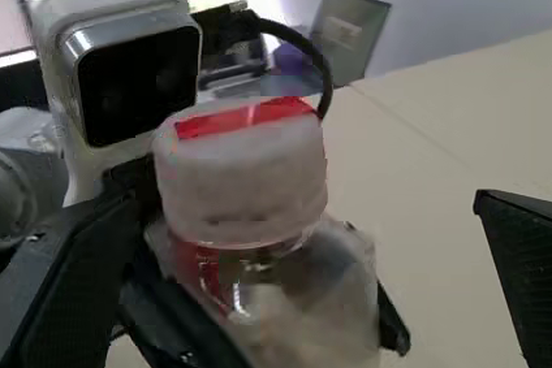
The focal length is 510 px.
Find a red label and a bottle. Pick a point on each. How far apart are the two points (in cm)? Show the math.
Red label: at (284, 107), depth ~ 12.0 cm
Bottle: at (264, 226), depth ~ 10.9 cm
Gap in the image plane ~ 2.7 cm
Depth gap = 12.0 - 10.9 = 1.1 cm
Distance = sqrt(gap in the image plane**2 + depth gap**2) = sqrt(2.7**2 + 1.1**2) = 2.9 cm
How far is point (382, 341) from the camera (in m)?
0.143
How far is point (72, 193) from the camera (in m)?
0.177
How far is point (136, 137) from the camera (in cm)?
16.9
